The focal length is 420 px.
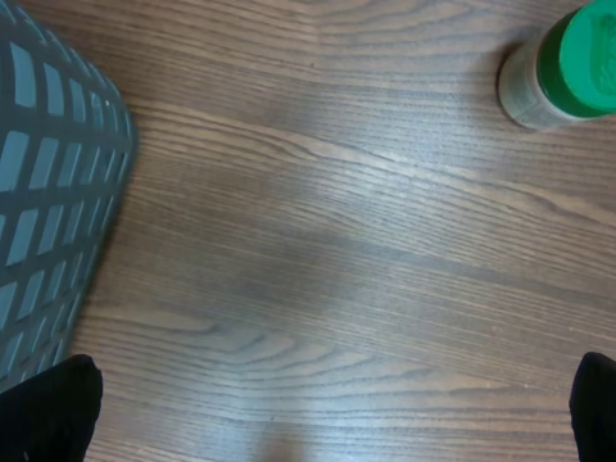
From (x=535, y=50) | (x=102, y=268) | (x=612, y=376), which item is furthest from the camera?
(x=102, y=268)

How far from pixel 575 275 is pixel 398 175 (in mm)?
168

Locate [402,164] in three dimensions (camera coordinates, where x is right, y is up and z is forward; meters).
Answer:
(0.074, 0.052, 0.324)

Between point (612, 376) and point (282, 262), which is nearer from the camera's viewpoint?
point (612, 376)

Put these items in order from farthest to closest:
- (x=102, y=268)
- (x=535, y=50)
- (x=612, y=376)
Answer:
1. (x=102, y=268)
2. (x=535, y=50)
3. (x=612, y=376)

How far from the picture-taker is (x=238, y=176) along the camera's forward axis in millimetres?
329

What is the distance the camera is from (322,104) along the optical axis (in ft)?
1.05

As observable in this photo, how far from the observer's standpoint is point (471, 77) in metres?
0.32

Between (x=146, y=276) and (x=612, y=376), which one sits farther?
(x=146, y=276)

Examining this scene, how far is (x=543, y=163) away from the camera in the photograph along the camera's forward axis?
1.055ft

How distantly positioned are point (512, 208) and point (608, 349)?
0.15 metres

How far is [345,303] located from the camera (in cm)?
33.9

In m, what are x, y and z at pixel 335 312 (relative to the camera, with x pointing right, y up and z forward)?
(0.023, -0.066, 0.340)

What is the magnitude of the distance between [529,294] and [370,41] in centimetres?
23.8

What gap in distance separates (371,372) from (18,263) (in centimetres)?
26.1

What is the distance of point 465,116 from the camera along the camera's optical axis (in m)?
0.32

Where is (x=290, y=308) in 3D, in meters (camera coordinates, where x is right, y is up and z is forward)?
(-0.014, -0.063, 0.341)

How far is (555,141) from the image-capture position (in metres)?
0.32

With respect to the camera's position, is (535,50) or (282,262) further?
(282,262)

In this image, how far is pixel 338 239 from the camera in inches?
13.09

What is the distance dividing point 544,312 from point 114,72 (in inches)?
15.42

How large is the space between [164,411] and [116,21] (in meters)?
0.31

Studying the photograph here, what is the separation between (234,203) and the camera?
0.33 metres
